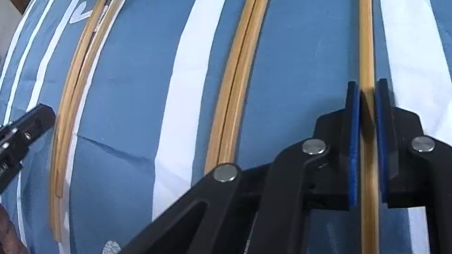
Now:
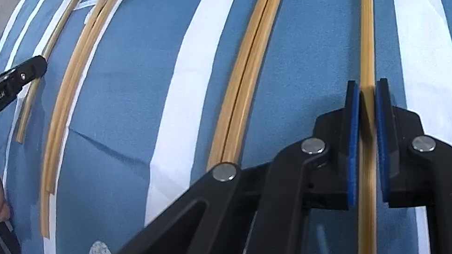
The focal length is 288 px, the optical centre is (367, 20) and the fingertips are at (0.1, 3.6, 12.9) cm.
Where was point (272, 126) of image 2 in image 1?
[268, 121]
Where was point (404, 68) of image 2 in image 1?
[389, 52]
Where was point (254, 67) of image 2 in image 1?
[246, 63]
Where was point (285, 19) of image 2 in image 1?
[275, 14]
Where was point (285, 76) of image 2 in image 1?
[278, 71]
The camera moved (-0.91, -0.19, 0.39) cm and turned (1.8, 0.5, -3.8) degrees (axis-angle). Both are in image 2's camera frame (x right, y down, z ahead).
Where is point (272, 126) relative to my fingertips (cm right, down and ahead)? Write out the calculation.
In image 1: (268, 121)
Lens distortion: too large to triangulate
Depth ≈ 12.2 cm
Right of the camera ≈ -4.4 cm
Down from the camera ≈ 4.9 cm
From the fingertips = (right, down, depth) − fingertips = (-4.4, 4.9, 12.2) − (0.1, 3.6, 12.9) = (-4.5, 1.3, -0.7) cm
Is that point where the fingertips would close? maybe
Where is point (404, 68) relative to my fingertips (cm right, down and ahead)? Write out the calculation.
In image 1: (389, 52)
Lens distortion: small
Corrected for the turn = (389, 52) rotated by (-1.8, -0.5, 3.8) degrees = (384, 62)
Parallax in x = 384 − 404 = -20 px
Pixels from centre = 384 − 367 = 17 px
Depth = (focal length × move right − pixels from centre × move ahead) ÷ parallax = (288 × (-0.91) − 17 × 0.39) ÷ (-20) = (-262.08 − 6.63) ÷ (-20) = -268.71 ÷ (-20) = 13.4 cm
Right of the camera = (x − centre x) × depth ÷ focal length = (404 − 367) × 13.4 ÷ 288 = 1.7 cm
Down from the camera = (y − centre y) × depth ÷ focal length = (68 − 20) × 13.4 ÷ 288 = 2.2 cm
From the fingertips = (right, down, depth) − fingertips = (1.7, 2.2, 13.4) − (0.1, 3.6, 12.9) = (1.6, -1.4, 0.5) cm
Is that point where the fingertips would close? maybe
